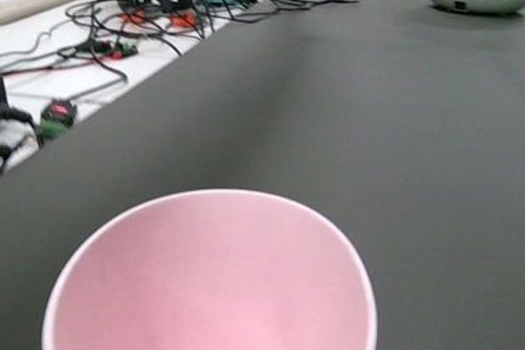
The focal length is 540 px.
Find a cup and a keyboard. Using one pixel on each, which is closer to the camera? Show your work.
Cup: at (210, 323), depth ~ 14.8 cm
Keyboard: at (24, 4), depth ~ 118.6 cm
Comparison: 14.8 < 118.6
Closer to the camera: cup
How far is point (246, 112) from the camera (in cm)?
63.2
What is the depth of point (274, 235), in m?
0.134
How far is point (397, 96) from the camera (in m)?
0.697
